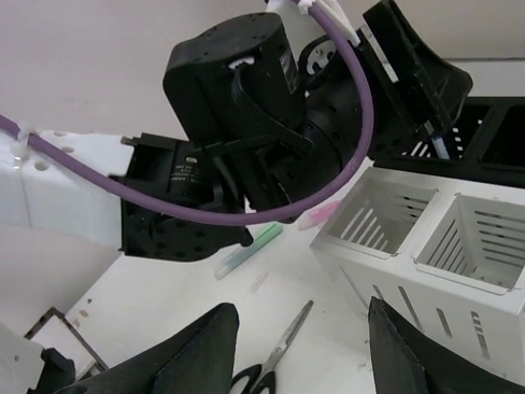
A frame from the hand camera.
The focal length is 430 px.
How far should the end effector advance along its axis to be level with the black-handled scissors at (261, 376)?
Close to 0.122 m.

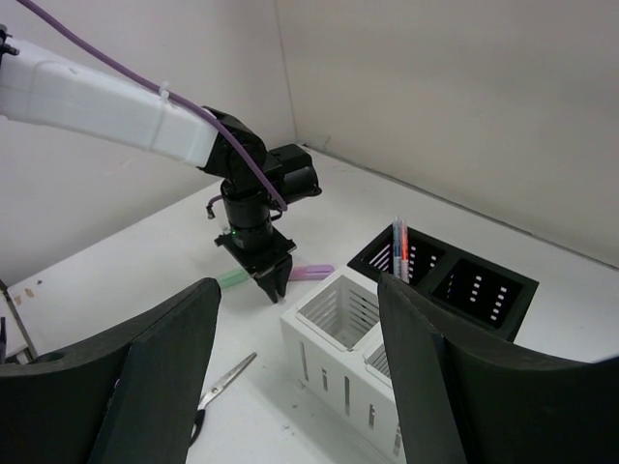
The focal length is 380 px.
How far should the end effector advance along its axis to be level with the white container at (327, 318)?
Close to 0.141 m.

